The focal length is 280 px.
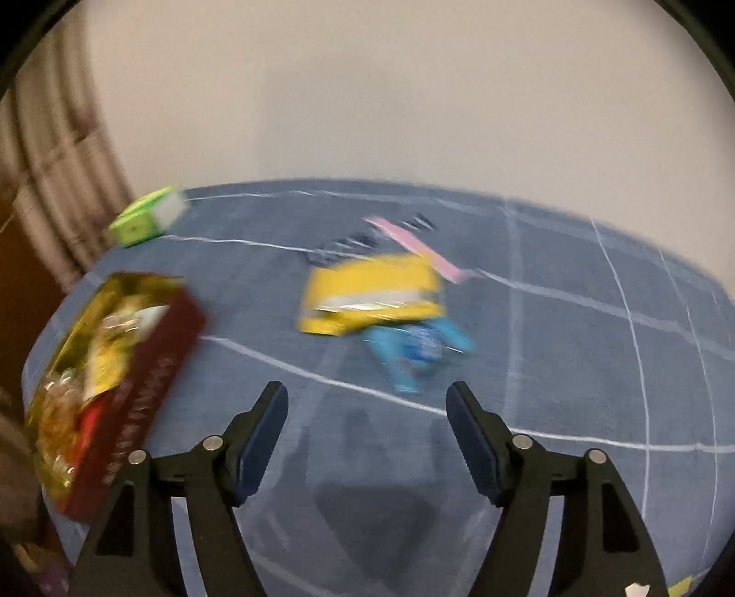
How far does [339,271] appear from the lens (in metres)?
0.237

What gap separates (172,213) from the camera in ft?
1.300

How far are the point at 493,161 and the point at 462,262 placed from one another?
0.170m

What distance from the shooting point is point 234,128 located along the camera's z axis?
387mm

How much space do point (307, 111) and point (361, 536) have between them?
0.476m

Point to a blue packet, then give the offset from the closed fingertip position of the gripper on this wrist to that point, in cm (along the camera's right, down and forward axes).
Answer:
(414, 349), offset (2.8, -1.4, 4.2)

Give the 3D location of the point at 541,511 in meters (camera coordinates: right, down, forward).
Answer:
(0.043, 0.049, 0.047)

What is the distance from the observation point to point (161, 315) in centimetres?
17.7

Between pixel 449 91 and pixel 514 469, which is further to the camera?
pixel 449 91

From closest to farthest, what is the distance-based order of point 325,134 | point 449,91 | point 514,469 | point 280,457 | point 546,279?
point 514,469, point 280,457, point 546,279, point 449,91, point 325,134

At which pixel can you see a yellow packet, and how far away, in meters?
[372, 293], 0.207 meters

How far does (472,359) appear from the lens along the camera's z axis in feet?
0.603

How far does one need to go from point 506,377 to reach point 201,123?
0.629 meters

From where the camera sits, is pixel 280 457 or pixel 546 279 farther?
pixel 546 279

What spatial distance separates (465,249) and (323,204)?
0.198 meters

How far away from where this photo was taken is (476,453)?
0.082 metres

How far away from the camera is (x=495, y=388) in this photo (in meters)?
0.167

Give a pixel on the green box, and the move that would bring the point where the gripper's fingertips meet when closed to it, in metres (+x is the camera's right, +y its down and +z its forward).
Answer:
(146, 215), offset (-0.370, -0.200, 0.221)

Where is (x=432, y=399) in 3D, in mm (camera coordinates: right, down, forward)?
(42, 55, 169)

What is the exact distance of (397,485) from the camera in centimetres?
13.6
